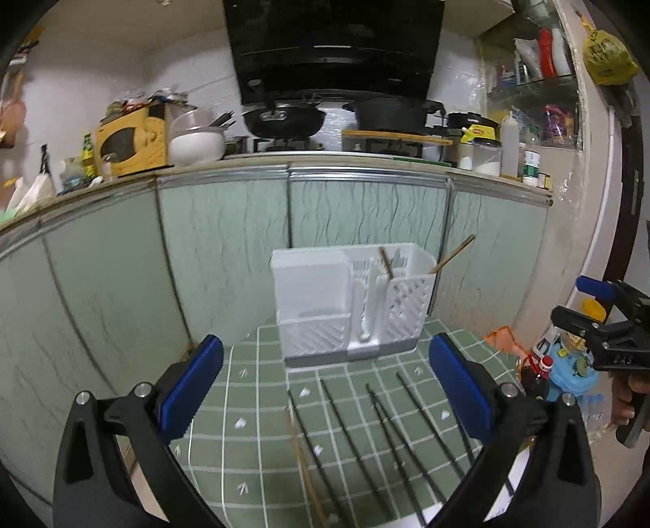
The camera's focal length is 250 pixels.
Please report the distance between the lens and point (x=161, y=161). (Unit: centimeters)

78.1cm

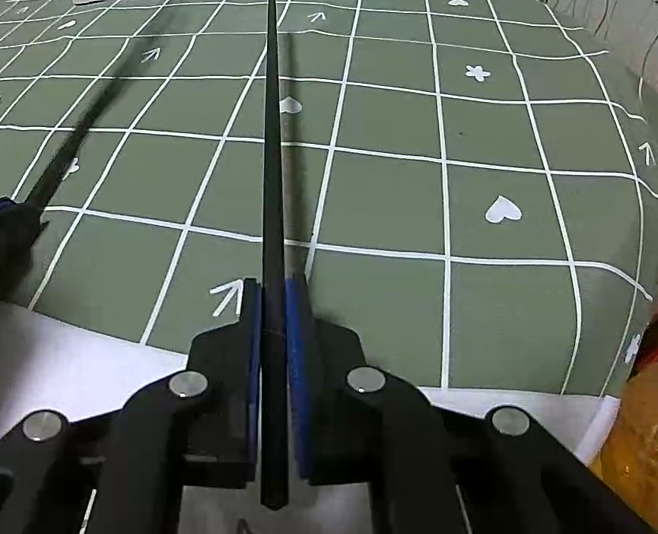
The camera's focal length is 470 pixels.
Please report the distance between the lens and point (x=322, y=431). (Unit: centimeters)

7.9cm

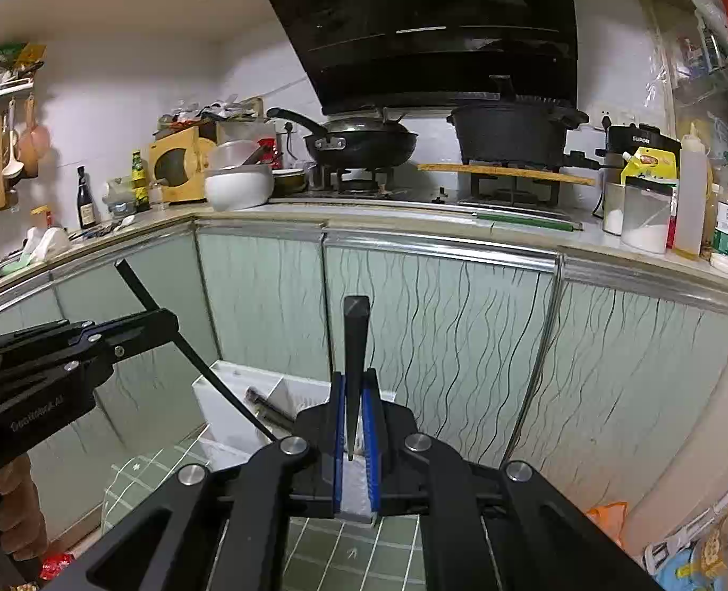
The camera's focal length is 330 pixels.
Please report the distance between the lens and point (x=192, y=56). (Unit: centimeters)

110.1cm

